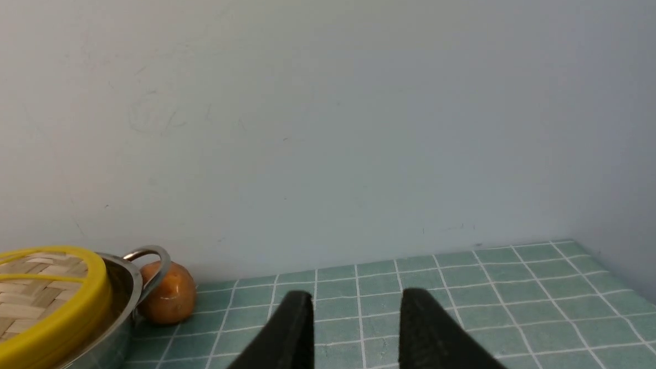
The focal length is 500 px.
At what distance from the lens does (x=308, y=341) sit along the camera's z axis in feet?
0.329

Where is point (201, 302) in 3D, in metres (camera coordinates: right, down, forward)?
(-0.141, 0.133, 0.565)

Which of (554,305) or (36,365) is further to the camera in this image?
(554,305)

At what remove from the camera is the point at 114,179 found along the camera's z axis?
0.570m

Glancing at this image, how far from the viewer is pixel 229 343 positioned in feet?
1.596

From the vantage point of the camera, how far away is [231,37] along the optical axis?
20.14 inches

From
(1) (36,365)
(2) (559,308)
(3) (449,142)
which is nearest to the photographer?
(1) (36,365)

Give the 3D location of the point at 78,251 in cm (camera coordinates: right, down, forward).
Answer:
(-25.0, 6.7, 51.1)

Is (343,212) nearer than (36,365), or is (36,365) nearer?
(36,365)

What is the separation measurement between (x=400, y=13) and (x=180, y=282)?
35.1 centimetres

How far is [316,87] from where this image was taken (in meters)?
0.529

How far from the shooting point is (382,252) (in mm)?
599

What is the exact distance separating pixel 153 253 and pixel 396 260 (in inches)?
10.72

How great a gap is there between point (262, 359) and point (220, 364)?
405 millimetres

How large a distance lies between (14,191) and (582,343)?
0.598 meters

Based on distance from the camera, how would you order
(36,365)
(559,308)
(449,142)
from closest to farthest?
(36,365)
(559,308)
(449,142)

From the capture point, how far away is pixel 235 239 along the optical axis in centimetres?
59.6

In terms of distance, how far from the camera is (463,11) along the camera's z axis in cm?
49.9

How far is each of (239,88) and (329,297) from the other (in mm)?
241

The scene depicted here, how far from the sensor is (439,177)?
56.4 centimetres

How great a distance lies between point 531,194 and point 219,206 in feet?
1.174

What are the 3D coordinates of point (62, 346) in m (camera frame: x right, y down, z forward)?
(-0.204, 0.125, 0.390)
